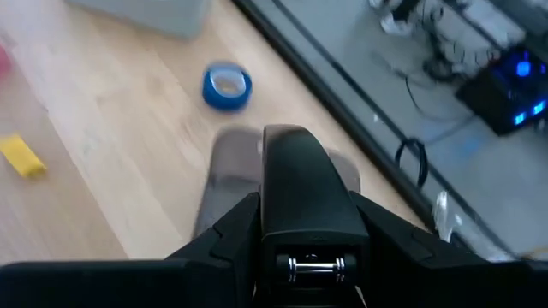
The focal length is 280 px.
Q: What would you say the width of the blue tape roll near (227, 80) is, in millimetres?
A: about 58 mm
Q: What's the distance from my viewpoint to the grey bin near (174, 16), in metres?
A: about 0.35 m
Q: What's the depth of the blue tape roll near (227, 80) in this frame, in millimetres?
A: about 354 mm
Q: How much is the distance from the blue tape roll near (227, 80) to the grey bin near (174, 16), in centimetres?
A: about 10 cm
